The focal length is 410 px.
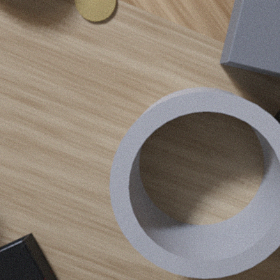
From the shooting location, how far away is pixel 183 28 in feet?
0.762

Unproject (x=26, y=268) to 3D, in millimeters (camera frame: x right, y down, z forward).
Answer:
(-68, 77, 254)

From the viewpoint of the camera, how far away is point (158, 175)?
24.9cm

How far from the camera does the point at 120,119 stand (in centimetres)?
24.5

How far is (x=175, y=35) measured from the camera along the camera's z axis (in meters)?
0.233

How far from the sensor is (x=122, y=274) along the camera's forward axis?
26.2 centimetres

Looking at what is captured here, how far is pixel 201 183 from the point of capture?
0.809 ft

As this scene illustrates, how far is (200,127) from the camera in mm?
241

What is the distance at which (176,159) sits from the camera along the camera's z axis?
9.68 inches

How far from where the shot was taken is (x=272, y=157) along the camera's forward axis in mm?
209
